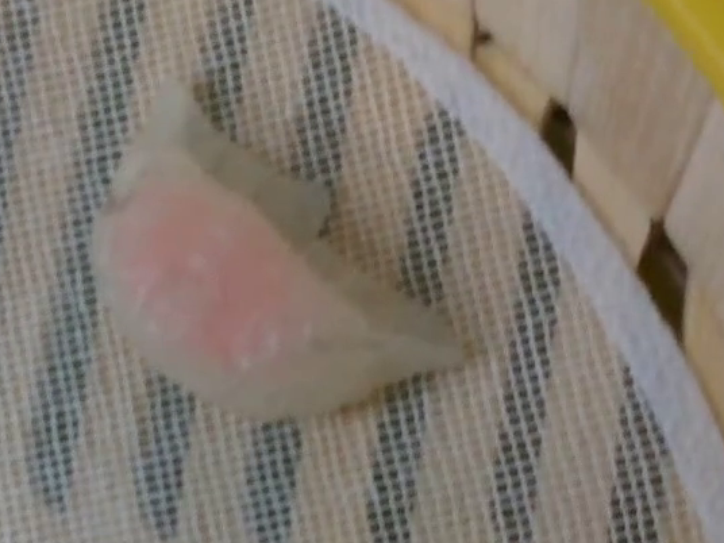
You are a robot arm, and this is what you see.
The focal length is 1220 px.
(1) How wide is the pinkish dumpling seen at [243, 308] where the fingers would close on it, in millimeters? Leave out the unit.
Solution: 27
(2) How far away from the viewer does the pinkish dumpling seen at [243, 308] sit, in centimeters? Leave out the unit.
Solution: 13.7
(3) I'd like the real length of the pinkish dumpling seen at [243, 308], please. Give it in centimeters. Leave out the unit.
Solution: 4.0
